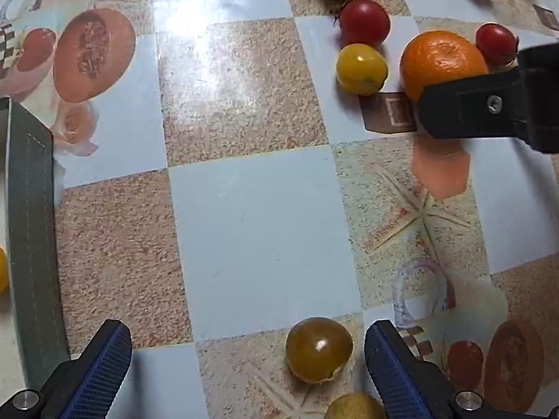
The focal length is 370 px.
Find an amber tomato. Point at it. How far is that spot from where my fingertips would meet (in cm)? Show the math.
Where the fingertips would meet: at (246, 321), depth ≈ 13.1 cm
Amber tomato: at (318, 349), depth ≈ 11.5 cm
Forward = object depth - fingertip depth = 11.5 - 13.1 = -1.6 cm
Right of the fingertips ≈ 2.3 cm
Down from the fingertips ≈ 0.6 cm
Straight-line distance = √(forward² + right² + down²) = √((-1.6)² + 2.3² + 0.6²) = 2.9 cm
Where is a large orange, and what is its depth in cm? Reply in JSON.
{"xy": [440, 61], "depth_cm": 12.1}
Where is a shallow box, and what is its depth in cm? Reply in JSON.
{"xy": [30, 230], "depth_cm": 11.6}
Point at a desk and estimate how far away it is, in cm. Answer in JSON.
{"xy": [262, 236], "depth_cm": 13.8}
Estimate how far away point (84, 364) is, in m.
0.09
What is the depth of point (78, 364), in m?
0.09
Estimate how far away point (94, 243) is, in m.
0.14
